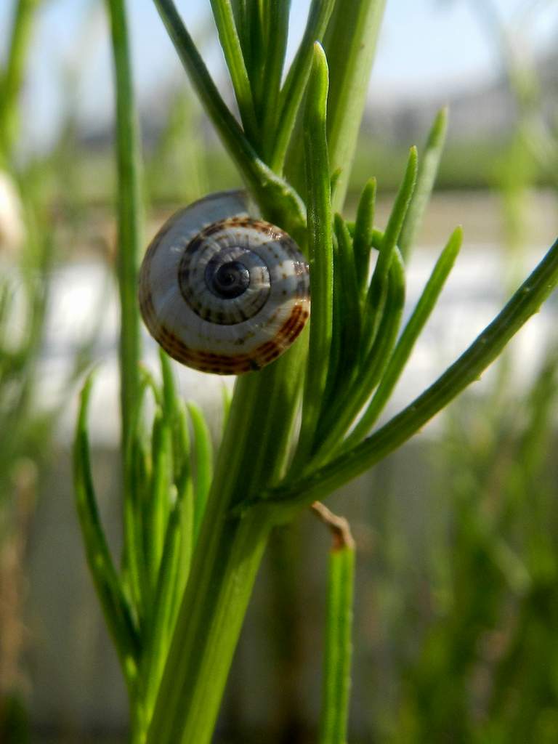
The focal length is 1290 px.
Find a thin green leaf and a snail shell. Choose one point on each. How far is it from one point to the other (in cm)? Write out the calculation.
Thin green leaf: at (316, 248), depth ~ 8.5 cm
Snail shell: at (224, 286), depth ~ 10.0 cm
Offset across the image ~ 0.7 cm
Depth offset = 10.0 - 8.5 = 1.5 cm
Straight-line distance = sqrt(offset across the image**2 + depth offset**2) = sqrt(0.7**2 + 1.5**2) = 1.7 cm
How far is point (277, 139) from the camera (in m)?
0.09
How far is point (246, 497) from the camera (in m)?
0.09
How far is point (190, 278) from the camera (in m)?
0.10
